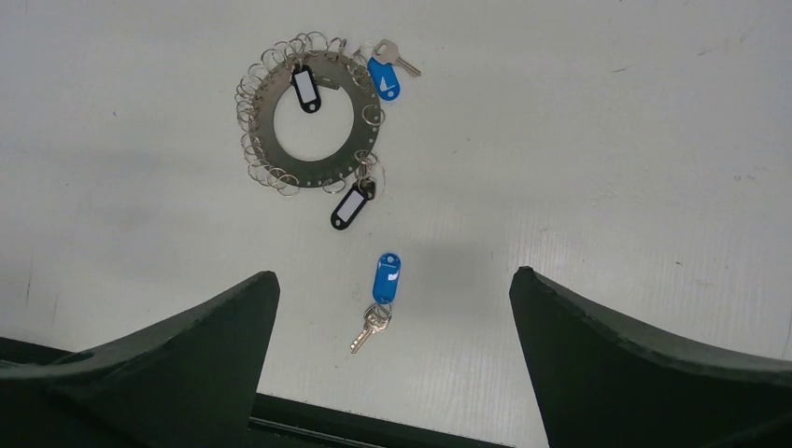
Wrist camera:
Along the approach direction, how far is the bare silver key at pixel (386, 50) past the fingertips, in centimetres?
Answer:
Something like 30.3 cm.
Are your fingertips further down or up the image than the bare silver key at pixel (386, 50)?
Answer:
In the image, the fingertips appear further down.
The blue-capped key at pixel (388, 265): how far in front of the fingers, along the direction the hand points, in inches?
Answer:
5.4 in more.
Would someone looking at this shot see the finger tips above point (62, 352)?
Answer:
Yes.
